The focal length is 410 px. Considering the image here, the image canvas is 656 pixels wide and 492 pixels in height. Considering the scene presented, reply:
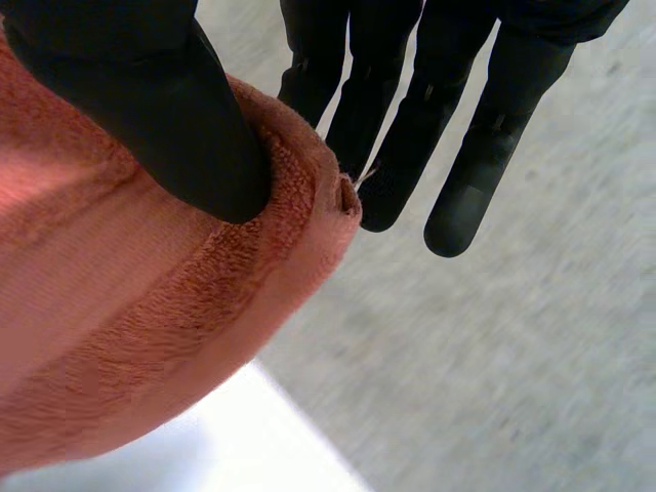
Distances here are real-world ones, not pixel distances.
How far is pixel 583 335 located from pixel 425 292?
0.208m

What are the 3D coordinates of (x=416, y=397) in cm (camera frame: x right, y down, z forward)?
(13.2, 22.2, 57.7)

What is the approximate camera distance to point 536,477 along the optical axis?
0.561 m

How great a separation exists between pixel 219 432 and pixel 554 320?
437 millimetres

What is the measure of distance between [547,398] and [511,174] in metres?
0.306

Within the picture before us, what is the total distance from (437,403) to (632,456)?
256mm

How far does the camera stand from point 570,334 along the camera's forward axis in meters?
0.525

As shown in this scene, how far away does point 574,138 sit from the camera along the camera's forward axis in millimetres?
491

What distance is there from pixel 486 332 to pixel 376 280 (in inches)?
6.44

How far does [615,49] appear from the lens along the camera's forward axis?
0.467 metres

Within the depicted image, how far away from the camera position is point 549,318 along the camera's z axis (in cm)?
52.7

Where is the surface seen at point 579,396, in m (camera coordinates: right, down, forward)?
(0.340, 0.205, 0.533)

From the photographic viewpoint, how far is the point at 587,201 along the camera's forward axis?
498 millimetres

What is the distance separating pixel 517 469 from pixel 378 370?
0.238 m

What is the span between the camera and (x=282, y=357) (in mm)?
617

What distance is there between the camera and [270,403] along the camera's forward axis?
566 millimetres

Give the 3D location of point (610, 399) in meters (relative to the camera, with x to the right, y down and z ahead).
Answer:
(0.376, 0.206, 0.525)

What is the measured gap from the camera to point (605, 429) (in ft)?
1.746
